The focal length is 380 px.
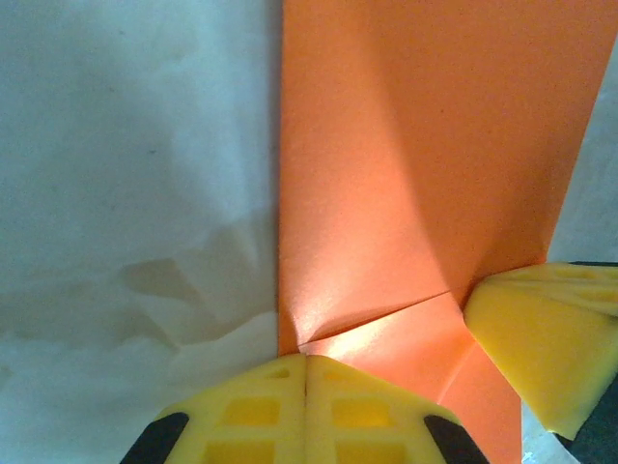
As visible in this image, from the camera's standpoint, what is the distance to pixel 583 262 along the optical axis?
0.123m

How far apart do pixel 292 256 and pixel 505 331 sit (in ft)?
0.214

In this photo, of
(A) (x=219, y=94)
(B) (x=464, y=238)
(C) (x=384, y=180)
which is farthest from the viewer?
(B) (x=464, y=238)

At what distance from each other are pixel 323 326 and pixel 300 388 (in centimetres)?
2.0

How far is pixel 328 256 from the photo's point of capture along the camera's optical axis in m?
0.083

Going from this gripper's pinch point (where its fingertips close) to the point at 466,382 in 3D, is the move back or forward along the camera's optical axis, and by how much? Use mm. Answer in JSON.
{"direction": "forward", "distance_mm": 38}

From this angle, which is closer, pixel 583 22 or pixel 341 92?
pixel 341 92

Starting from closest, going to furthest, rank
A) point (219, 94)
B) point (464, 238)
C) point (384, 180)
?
point (219, 94), point (384, 180), point (464, 238)

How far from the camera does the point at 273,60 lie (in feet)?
0.204

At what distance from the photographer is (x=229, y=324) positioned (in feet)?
0.258

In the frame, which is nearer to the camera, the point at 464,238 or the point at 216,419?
the point at 216,419

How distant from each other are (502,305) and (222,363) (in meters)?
0.076

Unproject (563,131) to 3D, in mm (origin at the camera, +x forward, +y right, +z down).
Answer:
(105, 73, -29)

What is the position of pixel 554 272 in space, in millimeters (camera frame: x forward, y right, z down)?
(114, 77, 11)

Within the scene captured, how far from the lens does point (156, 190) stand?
62 mm

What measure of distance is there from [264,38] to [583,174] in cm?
11.2

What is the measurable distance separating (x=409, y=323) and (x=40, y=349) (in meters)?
0.085

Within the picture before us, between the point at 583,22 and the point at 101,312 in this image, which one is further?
the point at 583,22

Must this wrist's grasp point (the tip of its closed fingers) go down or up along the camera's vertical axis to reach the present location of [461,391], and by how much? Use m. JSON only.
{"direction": "down", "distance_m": 0.021}

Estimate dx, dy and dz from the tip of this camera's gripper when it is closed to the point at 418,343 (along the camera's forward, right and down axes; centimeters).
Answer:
(1.7, 3.3, -0.3)

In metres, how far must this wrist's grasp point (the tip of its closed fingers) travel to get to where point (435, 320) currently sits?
0.042

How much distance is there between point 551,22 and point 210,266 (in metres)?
0.094

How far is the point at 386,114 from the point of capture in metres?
0.076

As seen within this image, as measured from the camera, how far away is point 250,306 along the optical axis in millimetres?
79

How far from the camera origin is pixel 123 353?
7.0cm

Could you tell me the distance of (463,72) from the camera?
8.0 centimetres

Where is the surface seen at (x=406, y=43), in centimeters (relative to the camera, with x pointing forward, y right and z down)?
(7.1, 2.0, -3.6)
